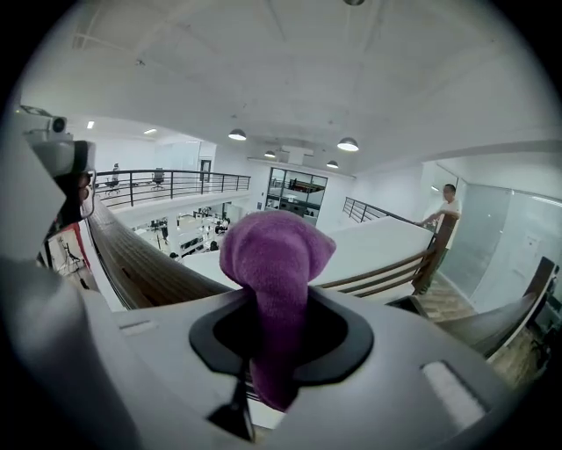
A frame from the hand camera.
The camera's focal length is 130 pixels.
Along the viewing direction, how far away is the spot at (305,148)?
Roughly 5.05 meters.
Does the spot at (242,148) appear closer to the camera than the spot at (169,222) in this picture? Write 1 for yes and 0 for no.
0
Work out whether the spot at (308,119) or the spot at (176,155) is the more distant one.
The spot at (176,155).
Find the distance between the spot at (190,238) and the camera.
Roughly 4.48 meters.
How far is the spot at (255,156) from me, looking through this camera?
Roughly 6.98 meters.
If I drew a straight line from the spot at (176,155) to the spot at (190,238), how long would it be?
Roughly 4.21 meters.
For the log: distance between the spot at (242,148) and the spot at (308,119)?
Roughly 3.86 meters.
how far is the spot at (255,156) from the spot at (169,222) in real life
Roughly 5.48 meters.
